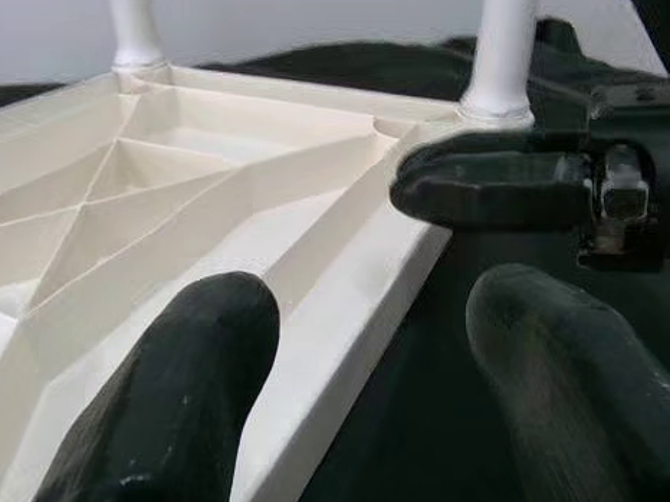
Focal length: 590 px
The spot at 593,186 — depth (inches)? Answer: 7.4 in
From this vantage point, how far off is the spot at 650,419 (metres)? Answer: 0.062 m
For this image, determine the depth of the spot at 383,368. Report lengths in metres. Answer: 0.223 m
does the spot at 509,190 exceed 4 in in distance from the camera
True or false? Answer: True
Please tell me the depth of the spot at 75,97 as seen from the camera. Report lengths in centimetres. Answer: 41.1 cm
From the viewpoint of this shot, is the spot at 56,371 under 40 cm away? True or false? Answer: True
